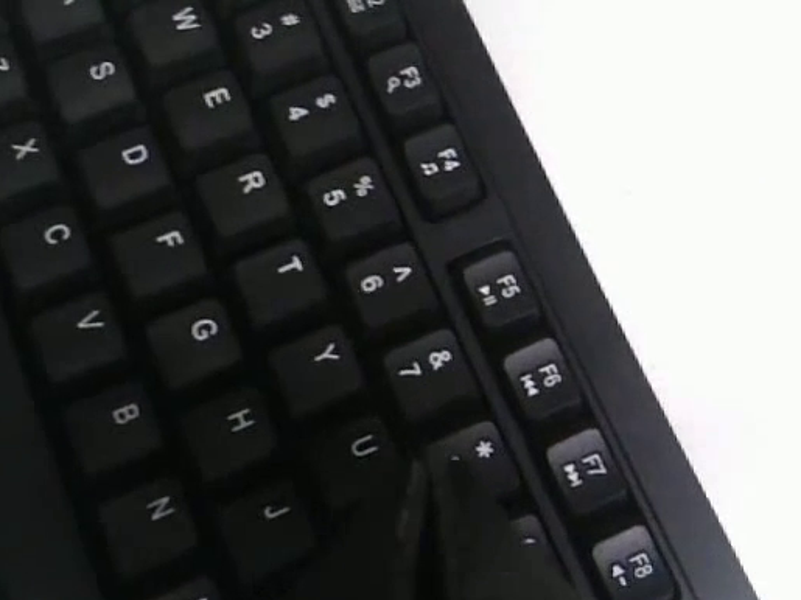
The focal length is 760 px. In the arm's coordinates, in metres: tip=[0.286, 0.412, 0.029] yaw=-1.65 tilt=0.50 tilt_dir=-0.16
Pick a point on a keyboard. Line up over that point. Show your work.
Keyboard: at (244, 268)
Going straight down, the gripper lands at: (420, 542)
Gap right in the picture ≈ -0.034 m
Gap up in the picture ≈ 0.050 m
Picture right, in the arm's axes = (cos(yaw), sin(yaw)) = (cos(-1.65), sin(-1.65)) = (-0.079, -0.997)
Picture up, in the arm's axes = (-sin(yaw), cos(yaw)) = (0.997, -0.079)
Move = gap right × picture right + gap up × picture up = -0.034 × (-0.079, -0.997) + 0.050 × (0.997, -0.079) = (0.053, 0.030) m
New position = tip + move = (0.286, 0.412) + (0.053, 0.030) = (0.339, 0.442) m
Distance to move = √(0.053² + 0.030²) = 0.061 m
Lined up before moving (within 0.02 m)? 0.061 ≥ 0.02, so no
